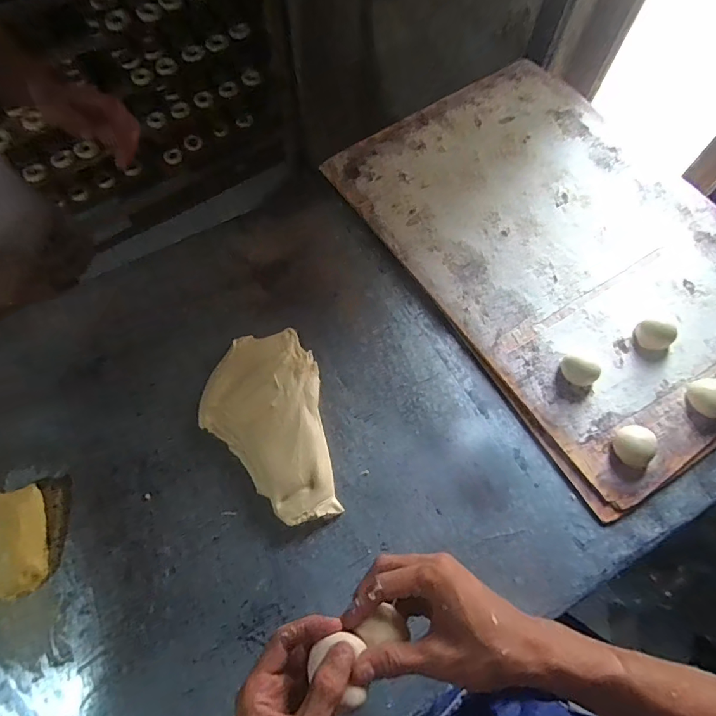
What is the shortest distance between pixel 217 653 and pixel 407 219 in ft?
1.844

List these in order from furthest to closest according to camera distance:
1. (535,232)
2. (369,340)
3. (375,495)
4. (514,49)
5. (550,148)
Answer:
(514,49)
(550,148)
(535,232)
(369,340)
(375,495)

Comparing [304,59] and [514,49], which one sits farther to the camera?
[304,59]

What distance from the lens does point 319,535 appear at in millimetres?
475

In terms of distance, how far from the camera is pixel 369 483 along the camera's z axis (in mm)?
498

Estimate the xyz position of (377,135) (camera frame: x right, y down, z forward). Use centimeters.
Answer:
(3.1, -35.1, 70.5)

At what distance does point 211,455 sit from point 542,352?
0.414 meters

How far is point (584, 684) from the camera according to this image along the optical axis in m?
0.283

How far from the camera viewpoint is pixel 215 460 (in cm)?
50.6

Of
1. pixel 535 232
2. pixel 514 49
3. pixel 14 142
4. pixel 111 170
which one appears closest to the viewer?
pixel 535 232

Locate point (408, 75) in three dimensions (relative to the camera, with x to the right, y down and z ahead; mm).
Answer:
(129, -726, 1145)

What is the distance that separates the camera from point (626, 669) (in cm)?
28.6

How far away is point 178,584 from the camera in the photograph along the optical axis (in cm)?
45.6

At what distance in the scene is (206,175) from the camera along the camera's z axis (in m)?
1.632

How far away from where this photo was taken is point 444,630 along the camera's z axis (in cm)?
29.8

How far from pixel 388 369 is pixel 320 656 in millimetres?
314

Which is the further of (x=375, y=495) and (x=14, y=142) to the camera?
(x=14, y=142)

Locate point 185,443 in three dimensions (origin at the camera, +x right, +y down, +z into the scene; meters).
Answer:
(-0.198, 0.099, 0.512)

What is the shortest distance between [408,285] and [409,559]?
1.188 ft

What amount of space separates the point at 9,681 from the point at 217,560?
0.216m

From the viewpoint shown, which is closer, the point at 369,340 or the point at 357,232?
the point at 369,340

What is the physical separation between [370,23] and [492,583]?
129.2cm

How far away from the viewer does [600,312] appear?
572 millimetres
